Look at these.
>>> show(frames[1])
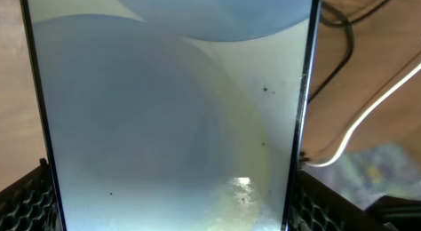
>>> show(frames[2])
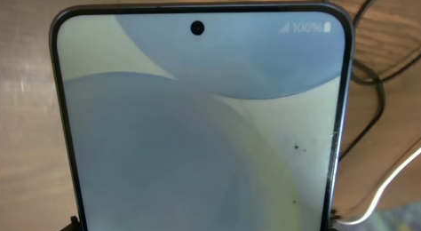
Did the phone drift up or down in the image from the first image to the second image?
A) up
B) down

B

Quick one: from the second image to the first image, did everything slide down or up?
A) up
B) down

A

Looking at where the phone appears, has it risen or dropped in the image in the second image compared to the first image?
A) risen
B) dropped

B

